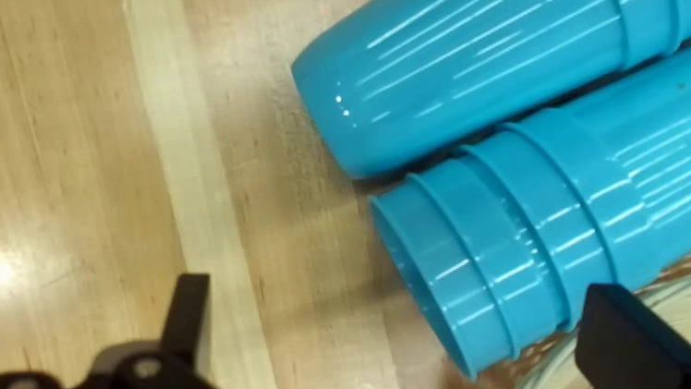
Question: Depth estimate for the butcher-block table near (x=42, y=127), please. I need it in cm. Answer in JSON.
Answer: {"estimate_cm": 29.2}

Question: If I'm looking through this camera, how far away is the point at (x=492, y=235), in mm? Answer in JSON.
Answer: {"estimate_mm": 218}

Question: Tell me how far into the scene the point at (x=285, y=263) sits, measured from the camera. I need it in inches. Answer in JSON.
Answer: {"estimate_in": 11.6}

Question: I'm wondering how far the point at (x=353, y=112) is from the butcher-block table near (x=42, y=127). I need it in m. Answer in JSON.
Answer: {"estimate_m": 0.151}

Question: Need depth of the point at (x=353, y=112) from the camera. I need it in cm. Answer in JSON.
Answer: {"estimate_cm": 22.8}

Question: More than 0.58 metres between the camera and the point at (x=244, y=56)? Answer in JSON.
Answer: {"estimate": false}

